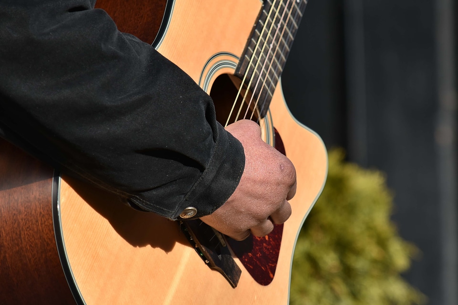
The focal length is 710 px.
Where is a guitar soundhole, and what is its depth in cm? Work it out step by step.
Position in the image: (228, 100)
Endpoints: (216, 78), (256, 121)
Apparent span = √((256 - 216)² + (121 - 78)²) = 59 px
Real span ≈ 6.9 cm
Distance = focal length × real span / apparent span = 710 × 6.9 / 59 = 83.0 cm
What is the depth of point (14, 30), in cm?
55.0
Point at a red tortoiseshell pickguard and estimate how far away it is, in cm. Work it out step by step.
Position in the image: (261, 246)
Endpoints: (255, 280), (275, 129)
Apparent span = √((275 - 255)² + (280 - 129)²) = 152 px
Real span ≈ 17.7 cm
Distance = focal length × real span / apparent span = 710 × 17.7 / 152 = 82.7 cm
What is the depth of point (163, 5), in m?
0.74
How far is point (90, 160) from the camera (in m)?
0.59
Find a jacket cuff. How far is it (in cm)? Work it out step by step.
Position in the image: (216, 178)
Endpoints: (192, 217), (237, 140)
Apparent span = √((237 - 192)² + (217 - 140)²) = 89 px
Real span ≈ 8.2 cm
Distance = focal length × real span / apparent span = 710 × 8.2 / 89 = 65.4 cm
